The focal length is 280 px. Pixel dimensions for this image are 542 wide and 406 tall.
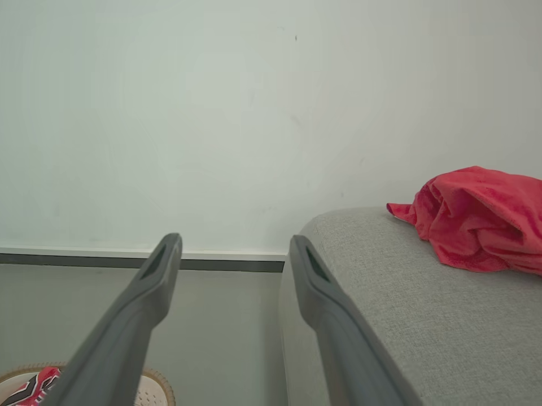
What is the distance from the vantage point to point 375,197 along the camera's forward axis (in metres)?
0.73

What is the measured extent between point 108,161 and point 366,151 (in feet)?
2.04

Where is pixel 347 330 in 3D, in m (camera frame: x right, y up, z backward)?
(0.019, -0.032, -0.069)

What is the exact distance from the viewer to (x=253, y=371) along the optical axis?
1.777ft

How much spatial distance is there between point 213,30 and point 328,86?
0.26 meters

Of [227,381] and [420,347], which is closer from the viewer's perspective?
[420,347]

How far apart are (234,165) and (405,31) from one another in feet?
1.43

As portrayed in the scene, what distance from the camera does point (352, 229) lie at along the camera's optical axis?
41.1cm

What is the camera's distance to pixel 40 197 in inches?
26.37

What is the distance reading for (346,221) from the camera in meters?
0.44

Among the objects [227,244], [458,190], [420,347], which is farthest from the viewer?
[227,244]

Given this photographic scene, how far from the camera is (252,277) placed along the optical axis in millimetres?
796

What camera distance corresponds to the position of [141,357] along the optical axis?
0.07m

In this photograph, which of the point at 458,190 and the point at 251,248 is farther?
the point at 251,248

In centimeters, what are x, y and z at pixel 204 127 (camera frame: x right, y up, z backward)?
(-15.2, 17.3, -62.8)

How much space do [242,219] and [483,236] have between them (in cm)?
53.4

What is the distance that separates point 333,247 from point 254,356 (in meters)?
0.35

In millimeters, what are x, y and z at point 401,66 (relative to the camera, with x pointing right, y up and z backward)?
(264, 277, -602)

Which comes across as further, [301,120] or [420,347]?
[301,120]

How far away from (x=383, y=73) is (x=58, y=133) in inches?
29.09

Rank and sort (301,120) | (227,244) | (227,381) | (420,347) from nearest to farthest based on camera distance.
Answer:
1. (420,347)
2. (227,381)
3. (301,120)
4. (227,244)

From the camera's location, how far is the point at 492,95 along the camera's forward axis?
63.7cm

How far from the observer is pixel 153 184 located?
2.227 ft
